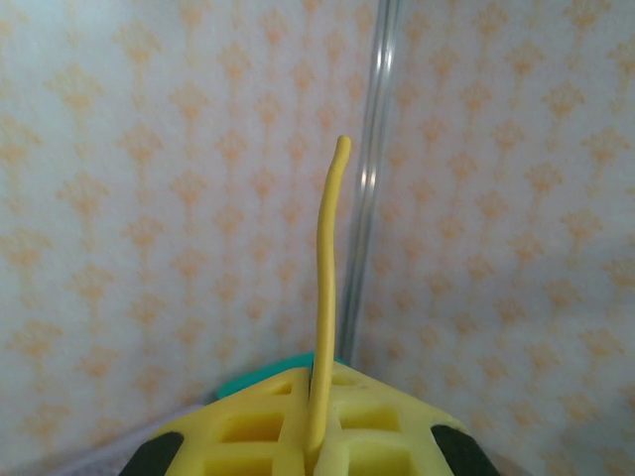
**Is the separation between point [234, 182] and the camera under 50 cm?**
no

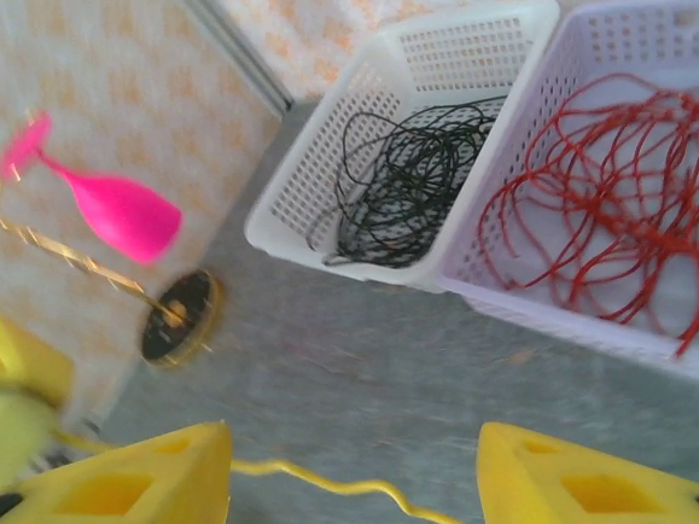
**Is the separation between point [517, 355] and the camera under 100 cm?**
yes

